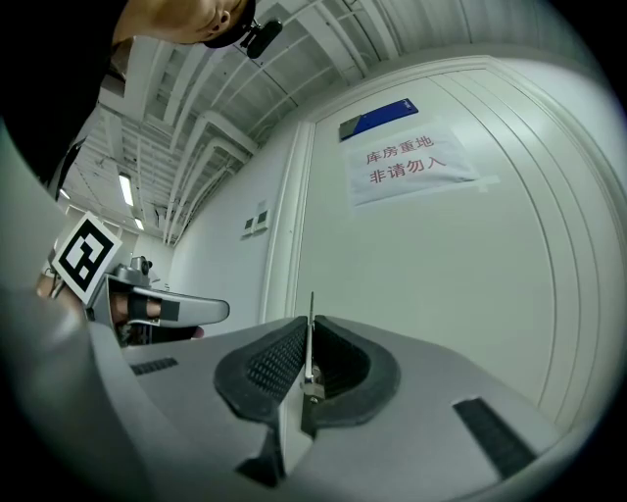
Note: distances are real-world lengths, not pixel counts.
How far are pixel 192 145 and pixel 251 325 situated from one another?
146.5cm

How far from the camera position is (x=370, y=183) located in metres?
0.34

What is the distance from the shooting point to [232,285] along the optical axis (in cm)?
60.5

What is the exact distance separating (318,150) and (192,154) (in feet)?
4.61

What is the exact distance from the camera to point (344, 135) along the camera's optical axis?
1.478 feet

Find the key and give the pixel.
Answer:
(310, 327)

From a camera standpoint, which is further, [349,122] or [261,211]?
[261,211]

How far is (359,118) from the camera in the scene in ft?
1.43

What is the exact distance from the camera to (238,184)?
1030 millimetres

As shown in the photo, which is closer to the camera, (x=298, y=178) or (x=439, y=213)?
(x=439, y=213)

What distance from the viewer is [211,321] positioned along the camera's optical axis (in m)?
0.13

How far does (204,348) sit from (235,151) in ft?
4.71

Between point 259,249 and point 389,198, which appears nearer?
point 389,198

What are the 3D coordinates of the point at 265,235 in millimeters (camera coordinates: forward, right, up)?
(550, -189, 47)

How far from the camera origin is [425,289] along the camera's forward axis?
0.22 metres

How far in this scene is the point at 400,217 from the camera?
0.28 m

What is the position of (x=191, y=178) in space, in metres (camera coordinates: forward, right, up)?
(1.259, -1.348, 0.758)

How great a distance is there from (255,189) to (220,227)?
0.44 meters
